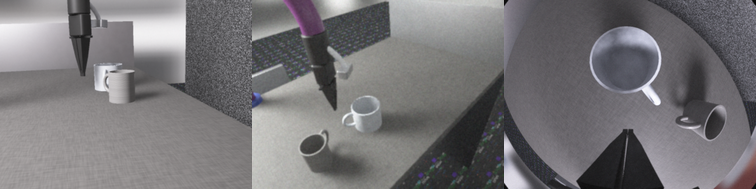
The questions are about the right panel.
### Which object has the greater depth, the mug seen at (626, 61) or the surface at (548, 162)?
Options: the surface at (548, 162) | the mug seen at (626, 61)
the surface at (548, 162)

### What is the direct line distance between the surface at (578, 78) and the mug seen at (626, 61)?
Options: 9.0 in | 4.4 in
4.4 in

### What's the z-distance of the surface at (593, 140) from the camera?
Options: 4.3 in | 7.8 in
7.8 in

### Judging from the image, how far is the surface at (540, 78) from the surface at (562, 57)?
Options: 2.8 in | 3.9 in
3.9 in

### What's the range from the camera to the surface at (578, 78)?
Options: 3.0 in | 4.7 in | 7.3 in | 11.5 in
7.3 in

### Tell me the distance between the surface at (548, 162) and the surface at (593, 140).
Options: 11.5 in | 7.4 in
11.5 in

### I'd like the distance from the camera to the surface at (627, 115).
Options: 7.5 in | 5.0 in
7.5 in

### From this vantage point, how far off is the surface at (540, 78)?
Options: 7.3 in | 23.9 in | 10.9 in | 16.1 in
7.3 in

